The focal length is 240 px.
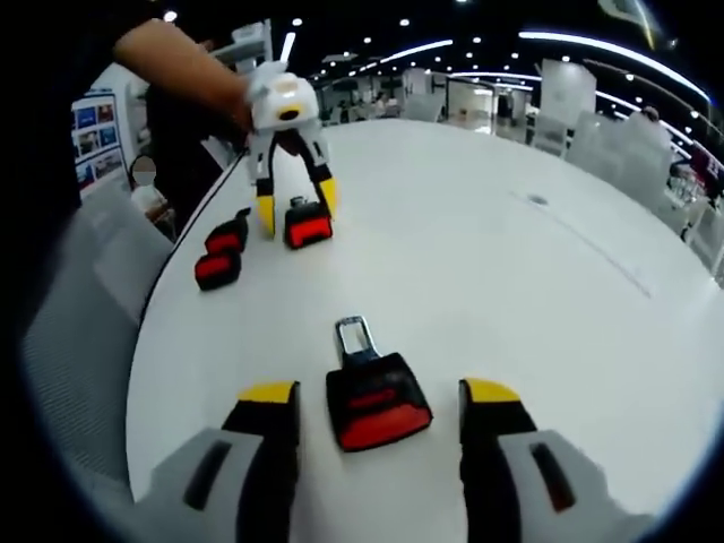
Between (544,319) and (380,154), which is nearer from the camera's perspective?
(544,319)

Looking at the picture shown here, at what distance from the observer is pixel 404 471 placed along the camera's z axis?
0.322ft

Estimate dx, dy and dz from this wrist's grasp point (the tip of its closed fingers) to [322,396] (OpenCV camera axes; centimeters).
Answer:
(-3.4, 1.3, 1.1)

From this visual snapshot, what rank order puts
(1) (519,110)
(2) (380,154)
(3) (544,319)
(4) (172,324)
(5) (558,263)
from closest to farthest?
(3) (544,319)
(4) (172,324)
(5) (558,263)
(2) (380,154)
(1) (519,110)

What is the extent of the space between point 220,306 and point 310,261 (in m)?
0.104

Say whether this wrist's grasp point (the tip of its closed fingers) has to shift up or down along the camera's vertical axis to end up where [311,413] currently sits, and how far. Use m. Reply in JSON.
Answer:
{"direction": "down", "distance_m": 0.021}

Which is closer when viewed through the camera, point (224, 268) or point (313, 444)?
point (313, 444)

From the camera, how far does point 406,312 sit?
18.2 centimetres

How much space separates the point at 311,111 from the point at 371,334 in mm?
238

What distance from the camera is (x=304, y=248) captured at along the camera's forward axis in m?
0.258

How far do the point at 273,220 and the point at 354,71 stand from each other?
643.2 cm

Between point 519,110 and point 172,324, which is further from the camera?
point 519,110

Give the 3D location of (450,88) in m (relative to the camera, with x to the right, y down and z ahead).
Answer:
(1.987, -4.649, 4.276)

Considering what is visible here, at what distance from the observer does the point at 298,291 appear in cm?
20.9

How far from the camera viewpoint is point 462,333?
163mm

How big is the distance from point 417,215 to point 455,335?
0.589ft

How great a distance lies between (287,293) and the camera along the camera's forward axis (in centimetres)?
20.8

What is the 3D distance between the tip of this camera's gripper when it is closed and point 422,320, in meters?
0.068

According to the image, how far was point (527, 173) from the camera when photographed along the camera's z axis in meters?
0.448

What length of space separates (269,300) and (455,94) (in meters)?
6.516

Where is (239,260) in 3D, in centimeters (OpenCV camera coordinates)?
(-14.3, -1.9, 23.5)

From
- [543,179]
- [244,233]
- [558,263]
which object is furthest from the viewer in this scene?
[543,179]

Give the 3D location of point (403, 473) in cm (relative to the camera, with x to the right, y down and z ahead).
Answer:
(1.8, 10.6, 9.7)

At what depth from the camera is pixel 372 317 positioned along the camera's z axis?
182 mm

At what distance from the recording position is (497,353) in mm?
146

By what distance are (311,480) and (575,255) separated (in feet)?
1.130

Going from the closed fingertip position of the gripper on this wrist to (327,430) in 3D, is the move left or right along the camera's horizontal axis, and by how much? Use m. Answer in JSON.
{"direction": "left", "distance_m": 0.029}
